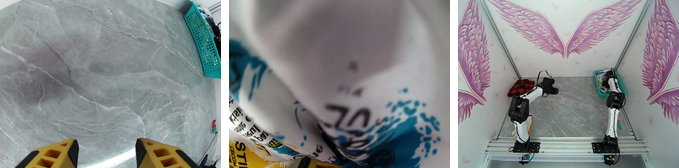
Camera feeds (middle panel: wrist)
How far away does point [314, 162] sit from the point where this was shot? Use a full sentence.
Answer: Point [314, 162] is at a depth of 2 in.
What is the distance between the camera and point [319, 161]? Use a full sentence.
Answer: Measured from the camera, point [319, 161] is 2 in away.
